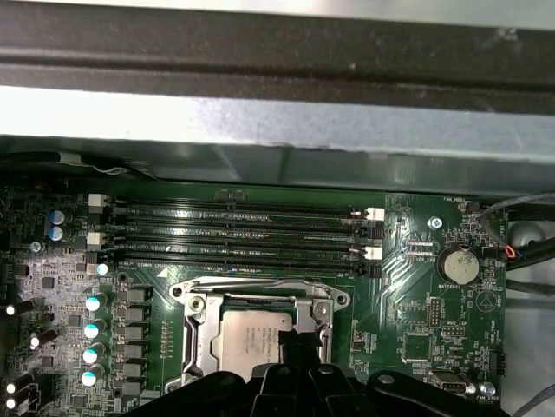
How far does the camera sit from the cpu cover?
=> 190 mm
If I'm looking through this camera, how far away is the coin battery?
=> 192 mm
Grasp planning: width of the coin battery?
=> 23 mm
